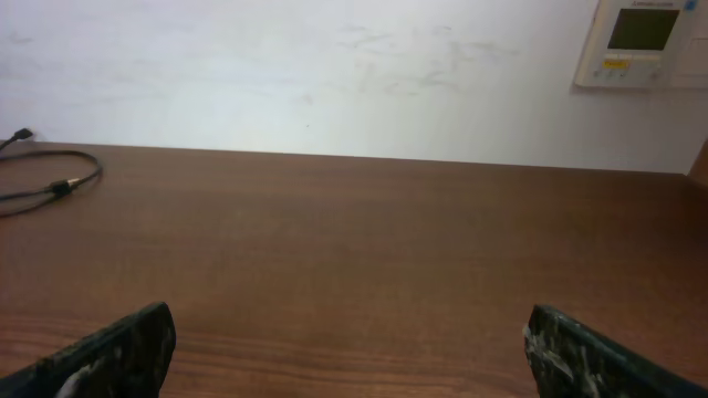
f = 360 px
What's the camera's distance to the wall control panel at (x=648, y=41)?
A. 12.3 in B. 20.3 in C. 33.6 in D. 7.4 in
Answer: B.
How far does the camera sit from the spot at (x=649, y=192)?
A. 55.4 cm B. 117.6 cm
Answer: A.
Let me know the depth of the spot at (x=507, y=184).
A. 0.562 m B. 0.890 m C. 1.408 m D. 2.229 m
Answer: A.
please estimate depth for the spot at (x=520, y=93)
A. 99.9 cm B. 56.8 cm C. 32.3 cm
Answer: B.
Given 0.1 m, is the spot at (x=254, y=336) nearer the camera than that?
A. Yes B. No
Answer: B.
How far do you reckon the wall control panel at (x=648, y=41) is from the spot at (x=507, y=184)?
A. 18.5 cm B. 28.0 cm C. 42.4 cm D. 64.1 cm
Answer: B.
